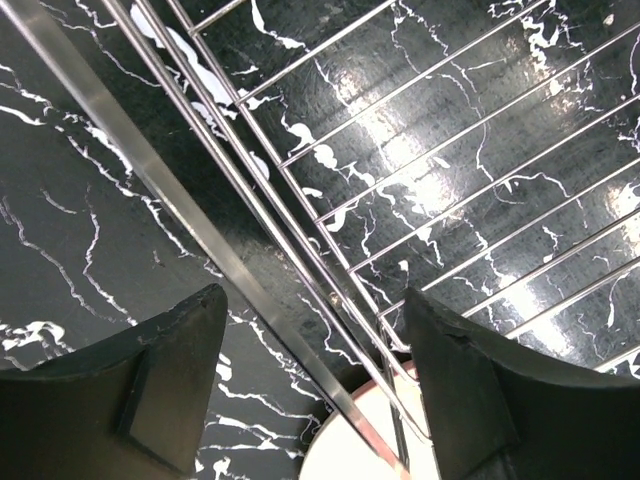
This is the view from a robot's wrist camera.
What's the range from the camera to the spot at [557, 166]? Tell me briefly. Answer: About 21.0 centimetres.
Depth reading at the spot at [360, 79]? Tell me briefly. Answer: 18.0 centimetres from the camera.
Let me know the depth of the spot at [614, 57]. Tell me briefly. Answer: Roughly 19.3 centimetres.
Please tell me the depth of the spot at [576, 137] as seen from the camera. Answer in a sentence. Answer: That's 20.6 centimetres.
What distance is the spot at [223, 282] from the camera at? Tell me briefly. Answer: Around 20.8 centimetres.
